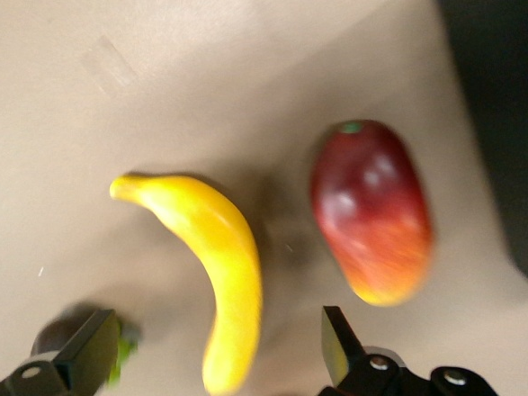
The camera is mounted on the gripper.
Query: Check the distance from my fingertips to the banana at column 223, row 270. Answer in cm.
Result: Distance from the fingertips to the banana at column 223, row 270: 5.9 cm.
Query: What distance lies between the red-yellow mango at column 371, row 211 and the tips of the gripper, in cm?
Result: The red-yellow mango at column 371, row 211 sits 9.2 cm from the gripper's fingertips.
